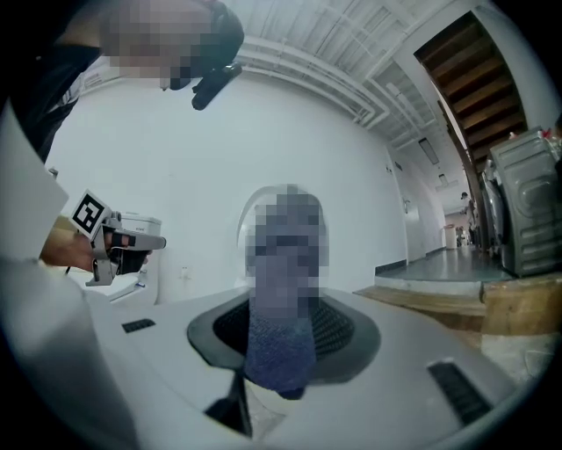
Is the spot at pixel [172, 272] at a shallower depth than the spot at pixel [391, 245]? True or false?
true
Quick one: depth of the spot at pixel [360, 132] (inches)? Round it. Leave out the unit.
64
If you measured straight from the spot at pixel [209, 221] to the spot at pixel [242, 239] with a ruler, what would you get (inches)? Round it. Leave out the unit.
12
Could you figure out which of the spot at pixel [209, 221] and the spot at pixel [242, 239] is farther away?
spot at pixel [209, 221]
